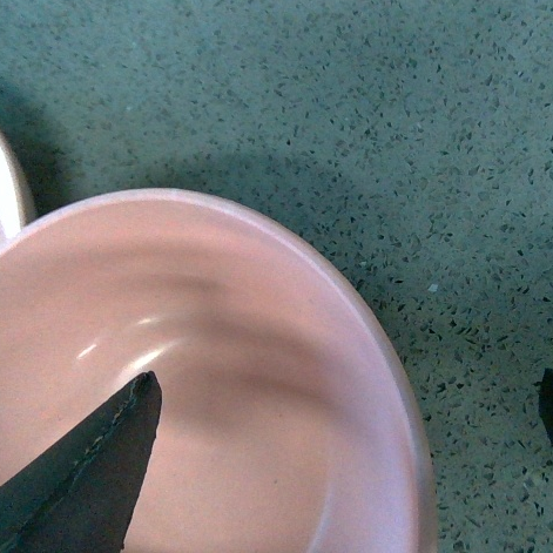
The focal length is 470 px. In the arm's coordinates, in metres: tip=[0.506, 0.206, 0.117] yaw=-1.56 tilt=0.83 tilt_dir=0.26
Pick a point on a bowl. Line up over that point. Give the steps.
Bowl: pixel (290, 447)
Where the gripper would land: (363, 390)
Offset right in the image: about -0.021 m
Offset up in the image: about -0.017 m
Image right, in the arm's axes = (cos(yaw), sin(yaw)) = (cos(-1.56), sin(-1.56)) = (0.011, -1.000)
Image up, in the arm's axes = (-sin(yaw), cos(yaw)) = (1.000, 0.011)
Move = offset right * image right + offset up * image up = -0.021 * (0.011, -1.000) + (-0.017) * (1.000, 0.011) = (-0.017, 0.021) m
Target = tip + move = (0.506, 0.206) + (-0.017, 0.021) = (0.489, 0.227) m
Distance to move = sqrt((-0.017)^2 + 0.021^2) = 0.027 m
Lined up before moving (within 0.02 m)? 0.027 >= 0.02, so no
